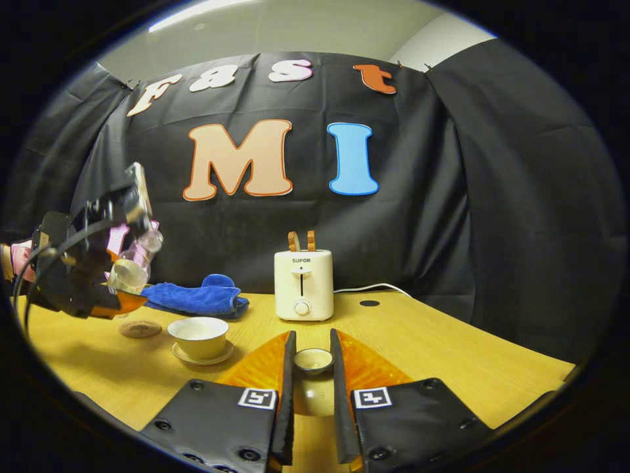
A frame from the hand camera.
What is the depth value of the spot at pixel (464, 373)? Roughly is fine. Answer: approximately 6 inches
How far from the camera would you say the spot at pixel (226, 151) is? Roughly is fine. Answer: approximately 26 inches
How far do you reckon the spot at pixel (327, 226) is from the spot at pixel (279, 98)? Roughly is fine. Answer: approximately 25 inches
Can you tell how far the spot at pixel (327, 226) is from the camera? Roughly is fine. Answer: approximately 27 inches
